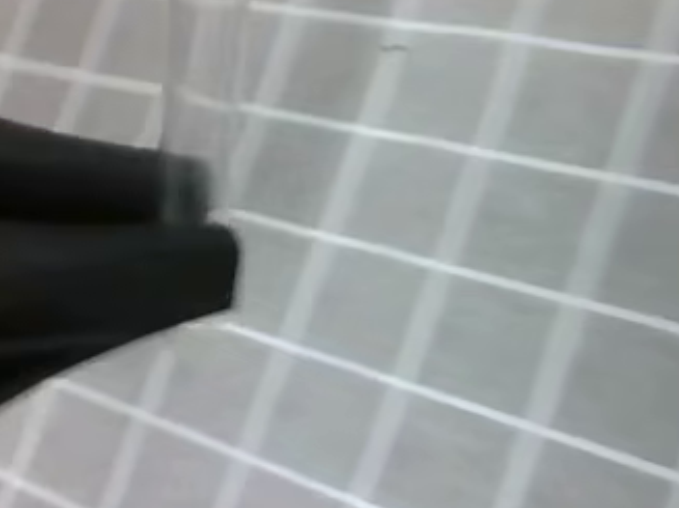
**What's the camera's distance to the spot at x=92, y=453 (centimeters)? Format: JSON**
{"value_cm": 43.7}

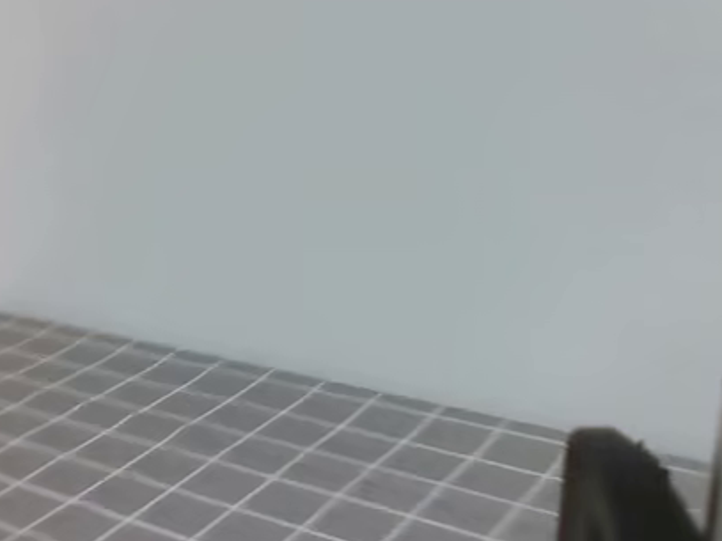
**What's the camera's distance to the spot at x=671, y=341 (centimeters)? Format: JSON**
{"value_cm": 64.2}

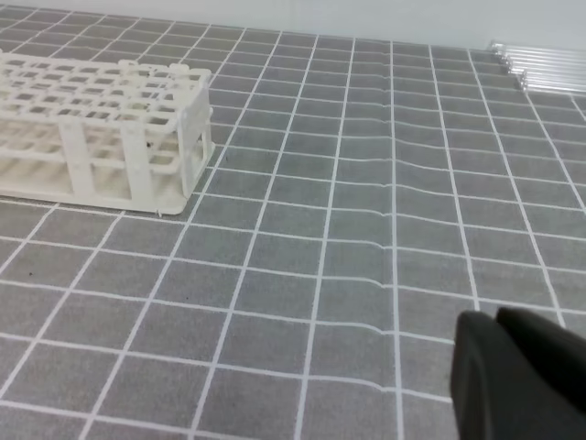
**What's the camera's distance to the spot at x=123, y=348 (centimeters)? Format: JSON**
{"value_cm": 28.9}

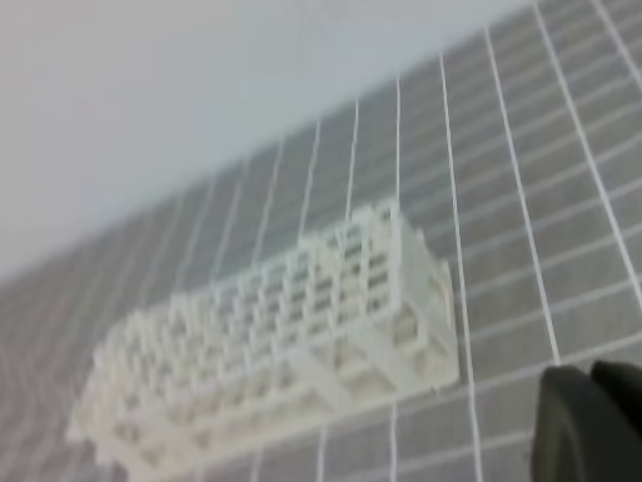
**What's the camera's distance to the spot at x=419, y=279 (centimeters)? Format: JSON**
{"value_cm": 43.1}

